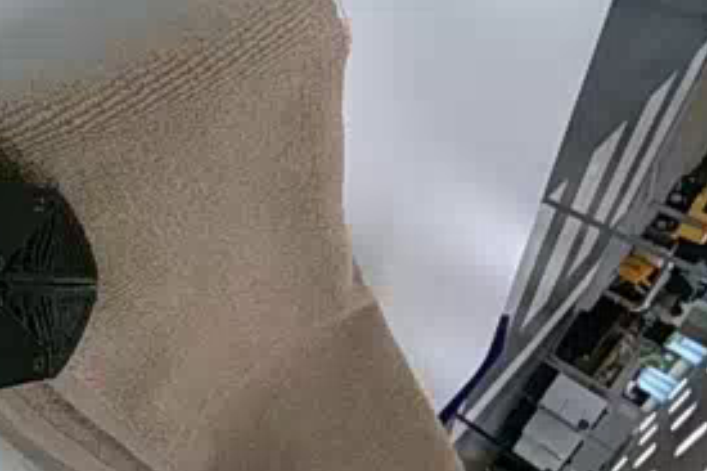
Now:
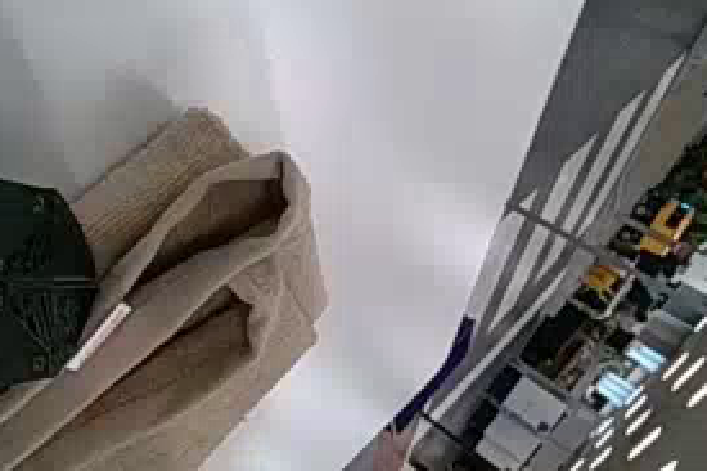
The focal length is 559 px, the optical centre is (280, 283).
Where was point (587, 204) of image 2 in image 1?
[619, 194]
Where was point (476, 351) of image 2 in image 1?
[510, 349]
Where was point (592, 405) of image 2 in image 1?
[633, 401]
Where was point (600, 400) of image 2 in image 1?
[641, 395]
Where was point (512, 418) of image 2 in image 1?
[551, 416]
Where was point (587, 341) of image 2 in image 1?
[625, 334]
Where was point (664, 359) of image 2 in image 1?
out of view
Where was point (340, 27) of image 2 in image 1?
out of view
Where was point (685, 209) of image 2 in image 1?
out of view
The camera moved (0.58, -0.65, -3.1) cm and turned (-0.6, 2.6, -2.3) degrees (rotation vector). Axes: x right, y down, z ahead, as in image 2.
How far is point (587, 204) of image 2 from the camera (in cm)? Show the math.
In image 1: (619, 194)
Lens distortion: small
With the camera's turn undone = (619, 194) rotated by (0.6, -2.6, 2.3) degrees = (589, 203)
Parallax in x = 589 - 587 = 2 px, too small to triangulate
Depth by eye: about 552.2 cm
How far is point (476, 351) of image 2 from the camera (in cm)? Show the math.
In image 1: (510, 349)
Lens distortion: small
With the camera's turn undone = (510, 349) rotated by (0.6, -2.6, 2.3) degrees = (478, 350)
Parallax in x = 478 - 476 = 2 px, too small to triangulate
Depth by eye: about 564.5 cm
